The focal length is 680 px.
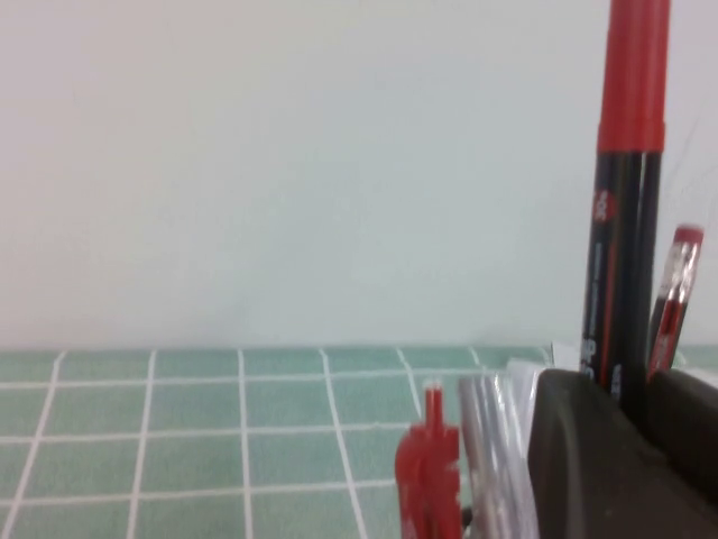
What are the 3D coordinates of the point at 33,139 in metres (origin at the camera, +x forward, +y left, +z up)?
(0.346, 0.161, 0.070)

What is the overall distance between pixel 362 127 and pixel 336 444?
17.1 cm

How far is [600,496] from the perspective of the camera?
0.080 meters

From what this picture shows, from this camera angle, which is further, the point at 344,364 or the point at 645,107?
the point at 344,364

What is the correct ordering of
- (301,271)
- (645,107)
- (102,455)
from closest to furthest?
(645,107) < (102,455) < (301,271)

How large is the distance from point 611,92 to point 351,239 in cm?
29.6

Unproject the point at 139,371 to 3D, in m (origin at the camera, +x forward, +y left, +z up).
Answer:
(0.398, 0.124, -0.054)

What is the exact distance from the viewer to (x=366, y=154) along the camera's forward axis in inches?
14.93

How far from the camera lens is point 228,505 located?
12.30 inches

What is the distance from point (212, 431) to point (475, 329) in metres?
0.188

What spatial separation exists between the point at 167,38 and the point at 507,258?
9.26 inches

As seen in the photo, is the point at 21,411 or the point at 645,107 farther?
the point at 21,411

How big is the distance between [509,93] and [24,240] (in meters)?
0.276

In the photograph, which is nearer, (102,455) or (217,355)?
(102,455)

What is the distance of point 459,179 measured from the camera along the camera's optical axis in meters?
0.397

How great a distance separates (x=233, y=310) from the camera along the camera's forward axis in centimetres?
41.2

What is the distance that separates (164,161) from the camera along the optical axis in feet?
1.189

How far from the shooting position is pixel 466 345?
458 millimetres

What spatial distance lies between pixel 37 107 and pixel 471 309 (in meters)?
0.277

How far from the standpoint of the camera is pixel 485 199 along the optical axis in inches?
15.98

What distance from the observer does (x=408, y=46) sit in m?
0.353

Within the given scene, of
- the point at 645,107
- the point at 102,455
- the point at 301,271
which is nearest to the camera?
the point at 645,107

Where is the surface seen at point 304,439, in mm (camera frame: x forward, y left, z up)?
(359, 25, -85)
